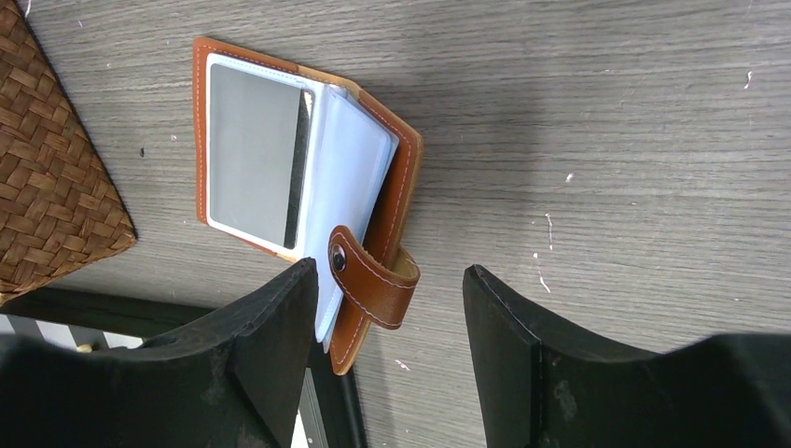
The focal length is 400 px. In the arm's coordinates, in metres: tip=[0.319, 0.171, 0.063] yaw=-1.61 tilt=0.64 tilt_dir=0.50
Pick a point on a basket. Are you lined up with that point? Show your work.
Basket: at (67, 229)
Going straight down, the gripper lands at: (389, 271)
Offset right in the picture ≈ -0.207 m
Offset up in the picture ≈ -0.014 m (measured parallel to the ground, though from here the point appears above the landing spot)
Picture right, in the arm's axes = (cos(yaw), sin(yaw)) = (cos(-1.61), sin(-1.61)) = (-0.039, -0.999)
Picture up, in the arm's axes = (-sin(yaw), cos(yaw)) = (0.999, -0.039)
Move = offset right · picture right + offset up · picture up = -0.207 · (-0.039, -0.999) + (-0.014) · (0.999, -0.039) = (-0.006, 0.207) m
Target = tip + move = (0.319, 0.171) + (-0.006, 0.207) = (0.313, 0.378) m
Length of the move = √((-0.006)² + 0.207²) = 0.207 m
Lined up (within 0.02 m)? 0.207 ≥ 0.02, so no
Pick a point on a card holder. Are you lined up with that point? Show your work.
Card holder: at (374, 270)
Going straight down, the gripper lands at: (389, 271)
Offset right in the picture ≈ 0.001 m
Offset up in the picture ≈ 0.007 m
Picture right, in the arm's axes = (cos(yaw), sin(yaw)) = (cos(-1.61), sin(-1.61)) = (-0.039, -0.999)
Picture up, in the arm's axes = (-sin(yaw), cos(yaw)) = (0.999, -0.039)
Move = offset right · picture right + offset up · picture up = 0.001 · (-0.039, -0.999) + 0.007 · (0.999, -0.039) = (0.007, -0.001) m
Target = tip + move = (0.319, 0.171) + (0.007, -0.001) = (0.326, 0.170) m
Length of the move = √(0.007² + (-0.001)²) = 0.007 m
Lined up (within 0.02 m)? 0.007 < 0.02, so yes
